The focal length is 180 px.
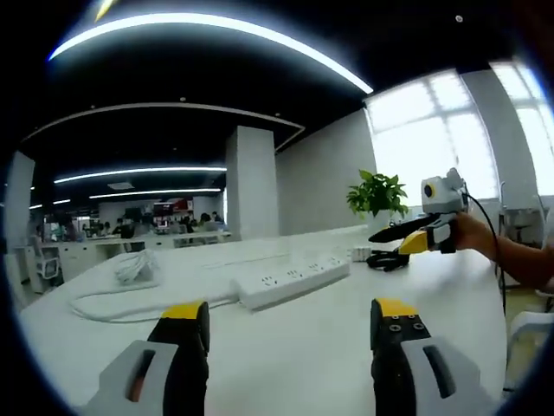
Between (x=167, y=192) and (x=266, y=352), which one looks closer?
(x=266, y=352)

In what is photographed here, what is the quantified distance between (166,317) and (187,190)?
5478mm

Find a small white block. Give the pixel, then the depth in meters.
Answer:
(360, 253), 0.394 meters

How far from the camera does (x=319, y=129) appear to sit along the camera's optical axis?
10.241ft

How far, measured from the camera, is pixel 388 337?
6.0 cm

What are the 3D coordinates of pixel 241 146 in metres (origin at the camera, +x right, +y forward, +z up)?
(-0.755, 2.906, 1.216)

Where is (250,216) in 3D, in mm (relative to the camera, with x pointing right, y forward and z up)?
(-566, 2959, 18)

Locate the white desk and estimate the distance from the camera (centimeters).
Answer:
(303, 346), 13.2 centimeters

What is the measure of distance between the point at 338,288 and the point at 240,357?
7.39 inches

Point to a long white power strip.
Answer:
(293, 279)

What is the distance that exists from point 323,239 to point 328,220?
2.268 meters

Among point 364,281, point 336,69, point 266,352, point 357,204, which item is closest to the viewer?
point 266,352

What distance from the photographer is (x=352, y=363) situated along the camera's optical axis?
99 millimetres

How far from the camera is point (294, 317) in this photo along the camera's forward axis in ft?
0.608

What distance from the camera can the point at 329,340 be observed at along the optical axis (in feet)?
0.449

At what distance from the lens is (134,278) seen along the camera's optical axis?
27.0cm

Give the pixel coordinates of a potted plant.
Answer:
[376, 192]

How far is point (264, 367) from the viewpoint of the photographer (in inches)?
4.12

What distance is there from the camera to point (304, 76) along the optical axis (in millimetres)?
1974

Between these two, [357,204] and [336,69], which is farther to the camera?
[336,69]

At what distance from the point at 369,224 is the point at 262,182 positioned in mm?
2408
